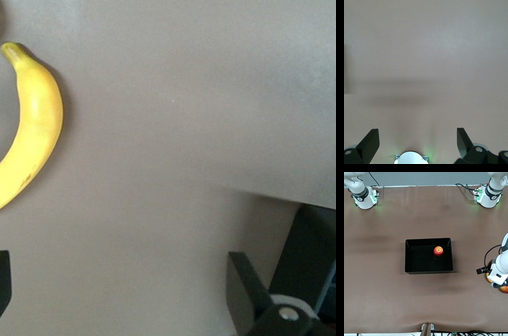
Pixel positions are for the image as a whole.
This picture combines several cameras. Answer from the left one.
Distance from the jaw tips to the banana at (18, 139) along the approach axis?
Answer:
Around 0.181m forward.
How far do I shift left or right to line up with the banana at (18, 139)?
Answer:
0.104m to the left or so.
